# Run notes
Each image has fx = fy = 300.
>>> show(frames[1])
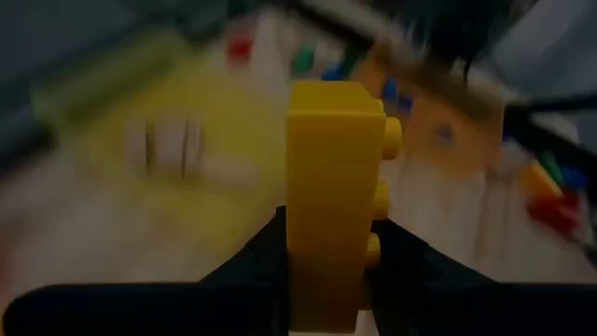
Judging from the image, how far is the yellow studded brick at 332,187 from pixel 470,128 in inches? 23
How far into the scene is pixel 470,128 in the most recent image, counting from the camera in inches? 22
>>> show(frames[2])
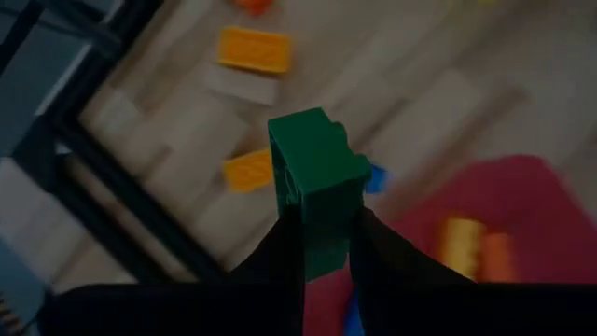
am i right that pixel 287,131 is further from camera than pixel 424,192 no
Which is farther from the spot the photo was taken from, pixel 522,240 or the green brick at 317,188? pixel 522,240
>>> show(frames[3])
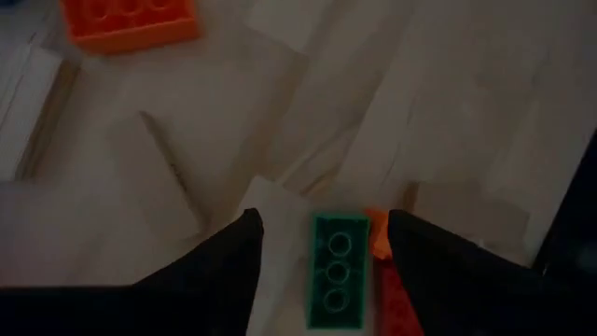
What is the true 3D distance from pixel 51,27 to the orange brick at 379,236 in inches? 9
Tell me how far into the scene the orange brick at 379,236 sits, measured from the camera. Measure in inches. 6
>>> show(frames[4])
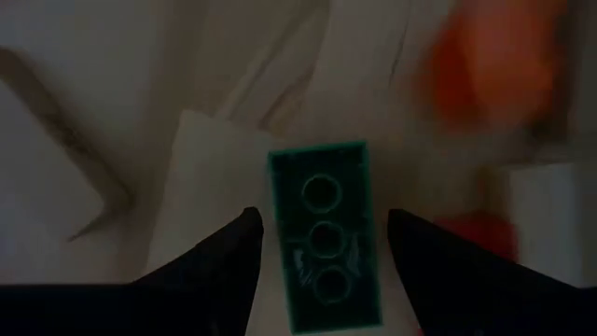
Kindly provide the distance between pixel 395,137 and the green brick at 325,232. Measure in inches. 2
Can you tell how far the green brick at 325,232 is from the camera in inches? 4
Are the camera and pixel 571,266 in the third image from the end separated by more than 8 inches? yes
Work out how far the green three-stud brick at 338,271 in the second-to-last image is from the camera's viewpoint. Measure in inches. 7
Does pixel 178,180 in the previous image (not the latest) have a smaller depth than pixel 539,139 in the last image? no
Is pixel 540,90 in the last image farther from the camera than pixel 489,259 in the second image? no
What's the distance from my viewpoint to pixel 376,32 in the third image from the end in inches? 11
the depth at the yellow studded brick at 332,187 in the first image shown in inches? 3
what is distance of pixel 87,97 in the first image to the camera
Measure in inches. 14
